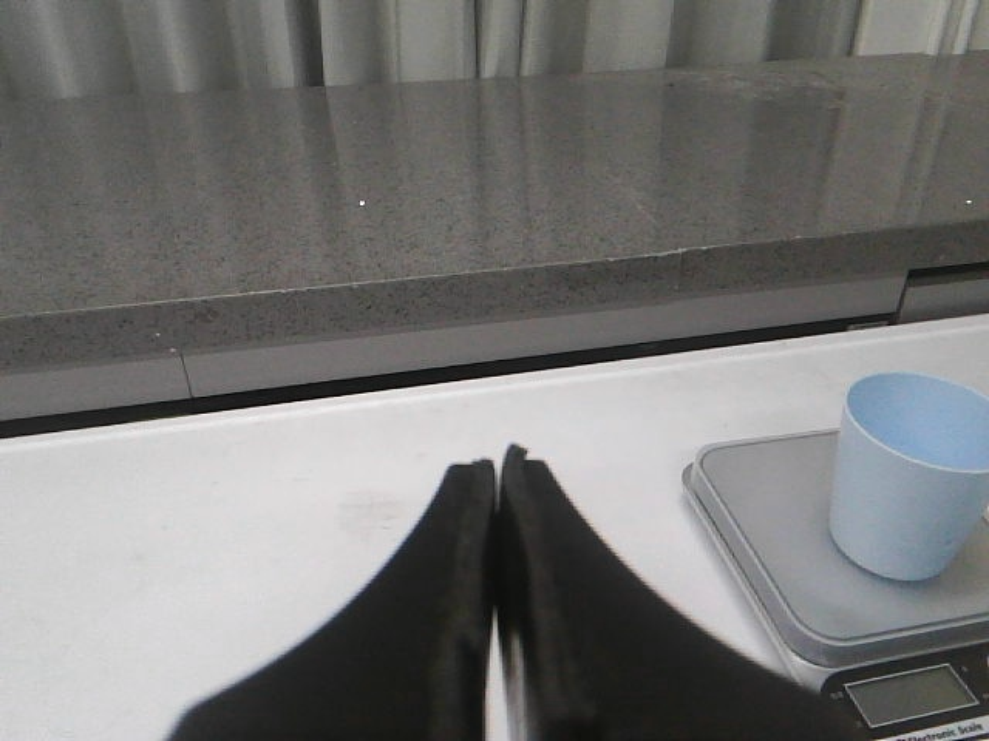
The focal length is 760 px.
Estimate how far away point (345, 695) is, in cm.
6.1
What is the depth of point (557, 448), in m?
0.523
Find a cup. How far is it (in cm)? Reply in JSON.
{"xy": [912, 463], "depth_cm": 33.2}
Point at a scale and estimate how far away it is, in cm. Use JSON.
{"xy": [890, 649], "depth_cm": 35.5}
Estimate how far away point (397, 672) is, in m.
0.065
